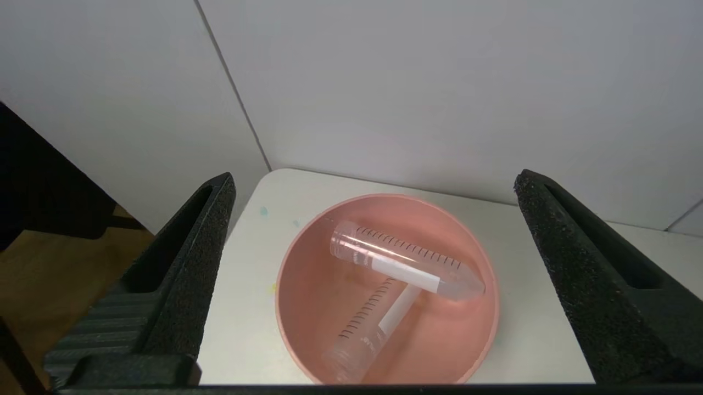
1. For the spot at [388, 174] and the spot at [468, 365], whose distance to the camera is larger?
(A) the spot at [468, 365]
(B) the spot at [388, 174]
(B) the spot at [388, 174]
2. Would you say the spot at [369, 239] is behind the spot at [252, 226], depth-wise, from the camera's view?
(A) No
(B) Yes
(A) No
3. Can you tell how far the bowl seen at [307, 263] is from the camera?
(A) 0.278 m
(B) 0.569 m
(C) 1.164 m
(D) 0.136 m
(A) 0.278 m
